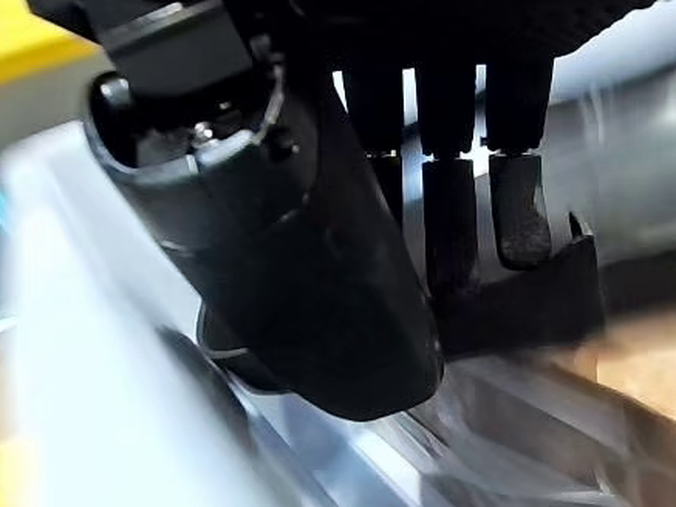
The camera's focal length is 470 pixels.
[request] What is the distance between pixel x=413, y=353 and pixel x=127, y=10, measured point to point?
[A] 3 cm
[B] 6 cm
[C] 27 cm
[D] 12 cm
[reply] [B]
[request] What is the distance between pixel x=220, y=112 and pixel x=40, y=227, measured point to point?
[A] 45 cm
[B] 29 cm
[C] 70 cm
[D] 19 cm
[reply] [D]
[request] What is the distance between pixel x=557, y=343 and pixel x=540, y=404, measured point to point in centimetres? No need to be exact.
[reply] 2 cm
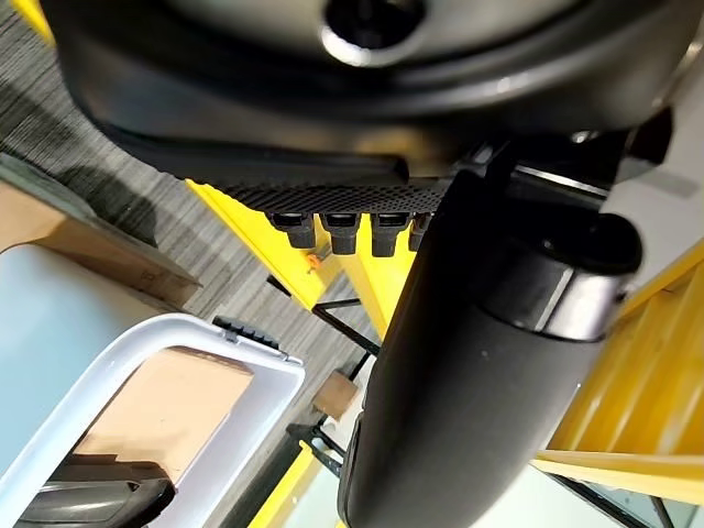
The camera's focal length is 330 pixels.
[request] What is the distance between pixel x=95, y=133 and pixel x=411, y=200, measured point to point?
[A] 123 cm
[B] 78 cm
[C] 196 cm
[reply] [B]
[request] What is the distance between pixel x=70, y=182 and pixel x=47, y=165, measured point to point?
[A] 3 cm
[B] 4 cm
[reply] [B]
[request] What is the distance between pixel x=199, y=30 and pixel x=454, y=454, measured point to point?
[A] 12 cm
[B] 20 cm
[C] 8 cm
[D] 5 cm
[reply] [C]
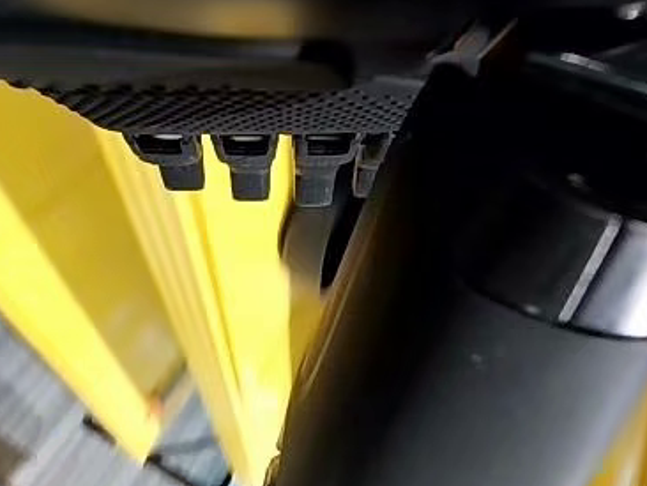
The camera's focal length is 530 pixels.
[request] What is the distance between pixel x=368, y=446 and pixel x=467, y=435, measured point to point in centimetres? No need to be exact.
[reply] 1 cm
[request] What is the distance between pixel x=243, y=179 and pixel x=15, y=39, measured point to point?
[A] 22 cm
[B] 11 cm
[reply] [B]
[request] What is the distance between pixel x=343, y=311 and pixel x=280, y=124, measured point to point?
[A] 4 cm
[B] 2 cm
[reply] [A]
